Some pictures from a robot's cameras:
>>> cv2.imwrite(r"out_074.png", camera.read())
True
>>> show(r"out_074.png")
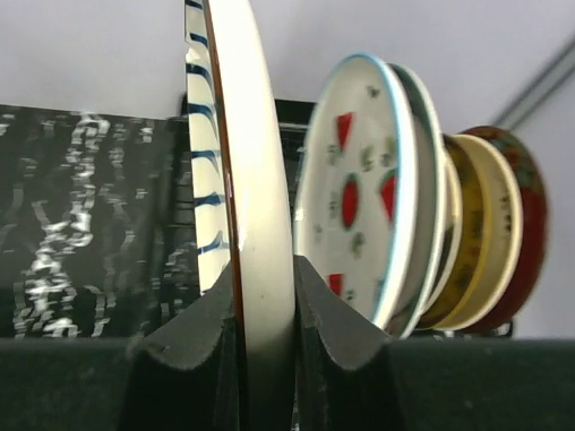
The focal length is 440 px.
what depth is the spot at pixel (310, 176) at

0.379 m.

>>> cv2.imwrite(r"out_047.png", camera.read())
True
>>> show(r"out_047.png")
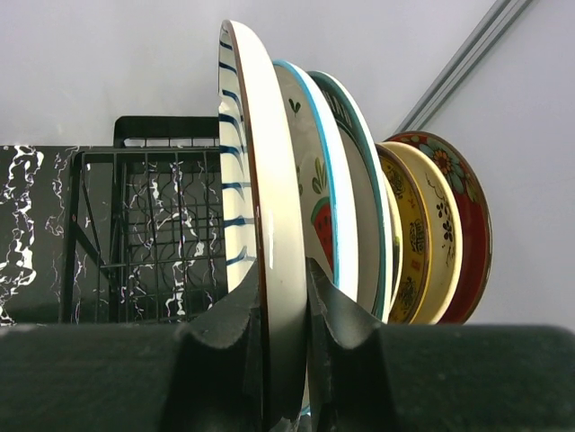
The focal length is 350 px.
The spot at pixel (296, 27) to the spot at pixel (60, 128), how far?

0.360 m.

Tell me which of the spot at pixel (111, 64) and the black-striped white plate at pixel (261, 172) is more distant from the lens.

The spot at pixel (111, 64).

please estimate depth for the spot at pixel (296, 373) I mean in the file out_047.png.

0.096 m.

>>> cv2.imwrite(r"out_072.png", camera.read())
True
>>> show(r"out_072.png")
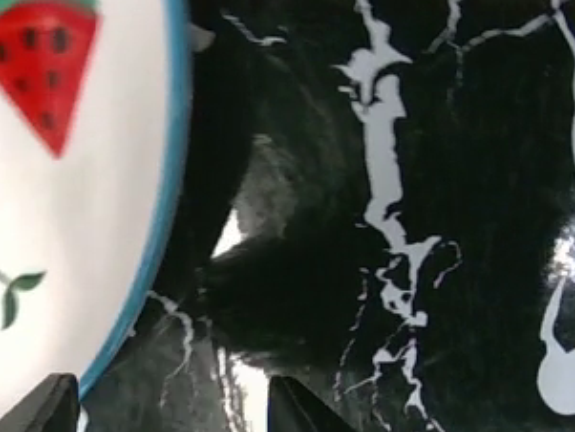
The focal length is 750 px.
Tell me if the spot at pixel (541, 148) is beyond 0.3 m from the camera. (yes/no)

No.

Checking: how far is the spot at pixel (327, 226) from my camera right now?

0.157 m.

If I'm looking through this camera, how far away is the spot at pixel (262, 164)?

0.158 m.

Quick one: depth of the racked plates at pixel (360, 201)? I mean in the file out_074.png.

0.295 m.

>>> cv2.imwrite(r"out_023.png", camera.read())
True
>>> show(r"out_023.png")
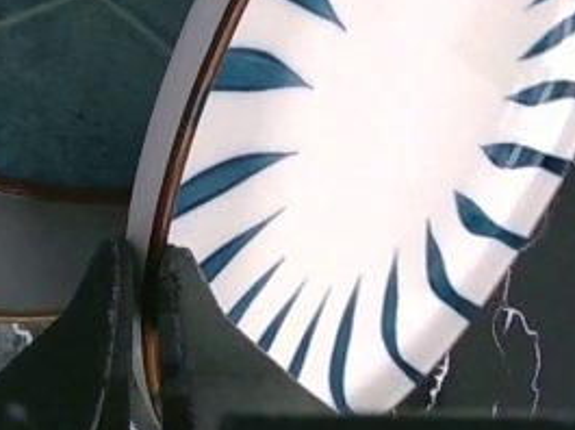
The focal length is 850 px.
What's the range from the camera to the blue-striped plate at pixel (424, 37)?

0.184 m.

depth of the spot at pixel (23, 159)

0.181 m.

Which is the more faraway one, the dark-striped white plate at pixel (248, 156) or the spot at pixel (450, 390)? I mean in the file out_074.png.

The dark-striped white plate at pixel (248, 156).

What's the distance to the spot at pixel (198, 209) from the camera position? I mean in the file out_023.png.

0.157 m.

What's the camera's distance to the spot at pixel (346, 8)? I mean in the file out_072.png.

0.148 m.

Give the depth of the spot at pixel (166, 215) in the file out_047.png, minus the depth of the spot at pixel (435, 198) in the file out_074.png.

0.308 m.

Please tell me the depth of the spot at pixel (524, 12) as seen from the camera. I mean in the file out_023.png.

0.206 m.

